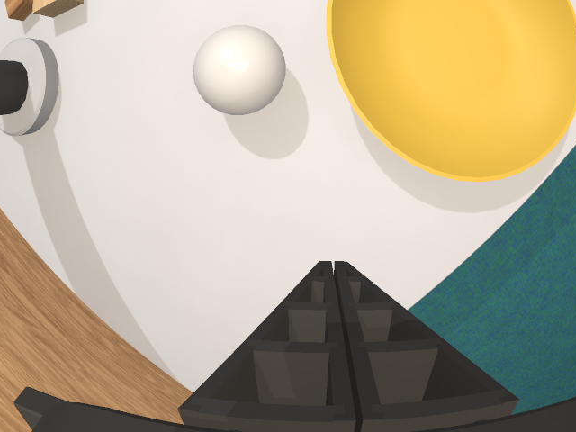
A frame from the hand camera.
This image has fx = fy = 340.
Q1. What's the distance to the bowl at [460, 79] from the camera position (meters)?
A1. 0.200 m

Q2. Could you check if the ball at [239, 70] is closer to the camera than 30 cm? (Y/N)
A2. Y

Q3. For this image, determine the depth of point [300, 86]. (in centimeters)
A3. 21.8 cm

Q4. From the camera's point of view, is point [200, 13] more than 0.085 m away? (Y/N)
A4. Y

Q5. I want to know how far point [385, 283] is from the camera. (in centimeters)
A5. 25.7 cm

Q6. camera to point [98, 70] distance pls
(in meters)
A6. 0.225 m

